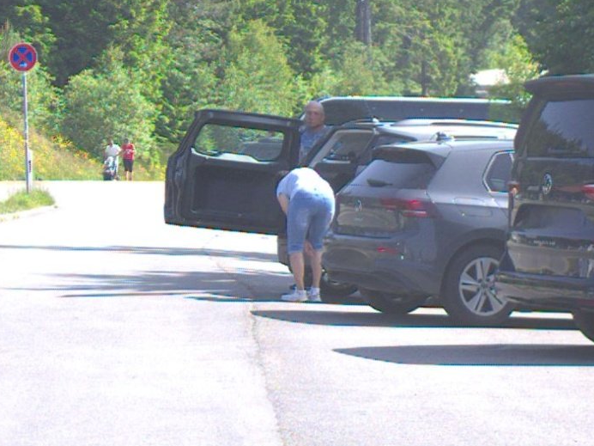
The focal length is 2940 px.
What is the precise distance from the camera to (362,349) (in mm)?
19888

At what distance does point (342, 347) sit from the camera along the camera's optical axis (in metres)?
20.1

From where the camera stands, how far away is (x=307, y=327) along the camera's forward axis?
2177 cm

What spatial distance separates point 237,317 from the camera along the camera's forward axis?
22533mm

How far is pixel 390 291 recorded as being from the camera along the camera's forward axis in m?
23.8

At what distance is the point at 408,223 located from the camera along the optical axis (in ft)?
73.9

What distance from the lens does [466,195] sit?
2246 centimetres

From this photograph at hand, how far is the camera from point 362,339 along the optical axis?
20706 mm

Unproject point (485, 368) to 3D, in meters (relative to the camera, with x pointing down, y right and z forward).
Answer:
(0.90, 1.17, 18.45)

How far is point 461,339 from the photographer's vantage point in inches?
830
